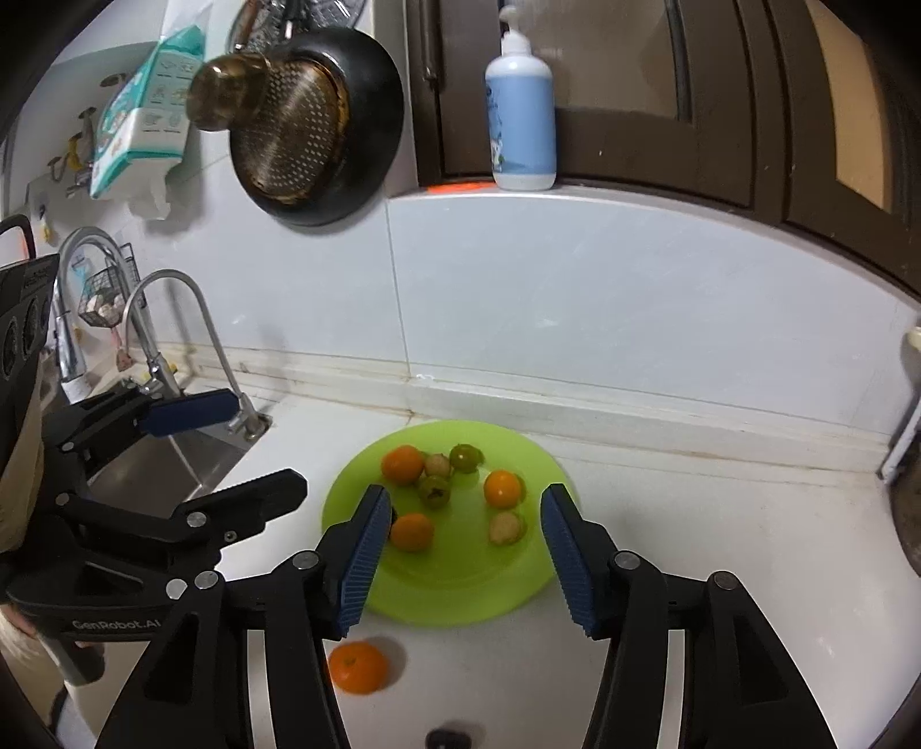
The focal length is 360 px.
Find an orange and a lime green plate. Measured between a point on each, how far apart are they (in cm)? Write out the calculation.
Orange: at (503, 490), depth ≈ 28.6 cm
Lime green plate: at (465, 581), depth ≈ 24.4 cm
Gap in the image plane ≈ 7.0 cm
Depth gap = 28.6 - 24.4 = 4.2 cm
Distance = √(gap in the image plane² + depth gap²) = √(7.0² + 4.2²) = 8.2 cm
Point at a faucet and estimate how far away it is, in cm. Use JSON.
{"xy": [247, 417], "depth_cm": 40.9}
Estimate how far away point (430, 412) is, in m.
0.41
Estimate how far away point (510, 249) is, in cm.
29.1
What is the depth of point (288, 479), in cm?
11.3
